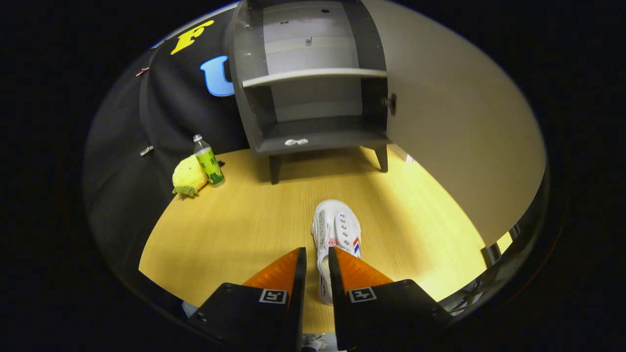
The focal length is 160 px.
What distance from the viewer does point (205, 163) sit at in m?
0.401

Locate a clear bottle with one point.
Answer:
(209, 161)

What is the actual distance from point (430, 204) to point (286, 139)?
0.419 m

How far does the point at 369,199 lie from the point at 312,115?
42.8 cm

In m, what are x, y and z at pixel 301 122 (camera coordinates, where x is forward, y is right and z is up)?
(0.534, -0.055, 0.243)

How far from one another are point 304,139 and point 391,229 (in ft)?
1.045

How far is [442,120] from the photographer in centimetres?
15.1

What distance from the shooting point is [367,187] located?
15.71 inches

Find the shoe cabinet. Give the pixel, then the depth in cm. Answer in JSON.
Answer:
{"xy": [313, 83], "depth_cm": 47.1}

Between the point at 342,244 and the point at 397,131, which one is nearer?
the point at 342,244

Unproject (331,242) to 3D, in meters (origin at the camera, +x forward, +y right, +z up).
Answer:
(0.209, 0.020, -0.097)

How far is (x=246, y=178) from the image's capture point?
0.492m

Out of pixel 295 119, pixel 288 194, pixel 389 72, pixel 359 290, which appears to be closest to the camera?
pixel 359 290

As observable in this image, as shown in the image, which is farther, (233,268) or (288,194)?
(288,194)

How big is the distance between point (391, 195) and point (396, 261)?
0.618 ft

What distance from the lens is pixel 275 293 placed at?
2.45 inches

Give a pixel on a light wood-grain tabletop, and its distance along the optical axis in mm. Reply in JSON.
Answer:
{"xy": [234, 229], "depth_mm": 324}

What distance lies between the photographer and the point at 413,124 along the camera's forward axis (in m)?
0.228

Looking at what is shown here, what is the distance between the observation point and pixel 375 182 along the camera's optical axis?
41.0 cm

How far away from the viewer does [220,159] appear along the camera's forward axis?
2.125 feet

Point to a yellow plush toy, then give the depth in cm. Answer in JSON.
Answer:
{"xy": [188, 177], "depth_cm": 40.3}
